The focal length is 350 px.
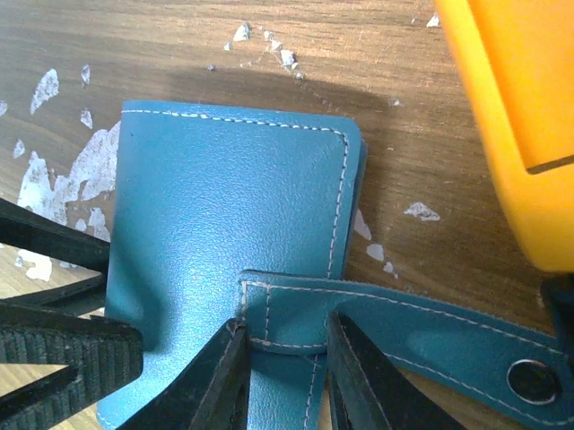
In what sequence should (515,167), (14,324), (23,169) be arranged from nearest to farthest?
(515,167)
(14,324)
(23,169)

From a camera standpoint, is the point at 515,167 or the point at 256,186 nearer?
the point at 515,167

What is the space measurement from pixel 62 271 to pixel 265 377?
0.404 feet

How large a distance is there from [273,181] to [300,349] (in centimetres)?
4.5

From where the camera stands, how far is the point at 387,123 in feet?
0.307

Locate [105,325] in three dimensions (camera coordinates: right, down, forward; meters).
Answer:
(-0.047, 0.028, 0.090)

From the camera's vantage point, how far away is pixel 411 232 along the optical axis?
0.092 metres

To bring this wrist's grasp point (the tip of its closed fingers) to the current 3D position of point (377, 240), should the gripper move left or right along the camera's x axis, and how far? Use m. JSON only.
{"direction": "right", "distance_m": 0.024}

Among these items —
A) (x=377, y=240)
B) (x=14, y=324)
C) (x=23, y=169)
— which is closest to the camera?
(x=14, y=324)

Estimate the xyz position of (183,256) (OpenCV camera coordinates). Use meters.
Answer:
(-0.029, 0.011, 0.097)

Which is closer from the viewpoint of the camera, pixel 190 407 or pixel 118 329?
pixel 190 407

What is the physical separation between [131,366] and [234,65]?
9.6cm

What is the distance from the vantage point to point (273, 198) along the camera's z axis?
0.293 feet

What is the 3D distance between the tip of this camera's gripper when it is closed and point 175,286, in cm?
3.5

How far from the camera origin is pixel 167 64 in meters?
0.130

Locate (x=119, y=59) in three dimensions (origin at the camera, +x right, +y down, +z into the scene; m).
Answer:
(-0.069, -0.064, 0.141)

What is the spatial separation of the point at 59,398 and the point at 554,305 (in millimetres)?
105

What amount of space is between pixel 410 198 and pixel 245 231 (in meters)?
0.044

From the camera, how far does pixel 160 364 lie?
102 mm

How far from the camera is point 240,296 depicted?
0.306 ft

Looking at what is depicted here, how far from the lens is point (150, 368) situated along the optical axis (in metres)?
0.103

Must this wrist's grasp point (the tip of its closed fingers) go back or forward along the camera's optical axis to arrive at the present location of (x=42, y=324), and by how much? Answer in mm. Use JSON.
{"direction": "back", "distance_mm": 17}

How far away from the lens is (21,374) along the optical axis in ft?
0.603

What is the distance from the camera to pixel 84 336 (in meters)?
0.083

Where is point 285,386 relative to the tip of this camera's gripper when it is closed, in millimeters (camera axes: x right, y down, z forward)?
(-1, 14, 0)

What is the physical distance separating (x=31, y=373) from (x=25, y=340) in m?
0.138

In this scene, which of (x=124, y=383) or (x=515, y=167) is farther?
(x=124, y=383)
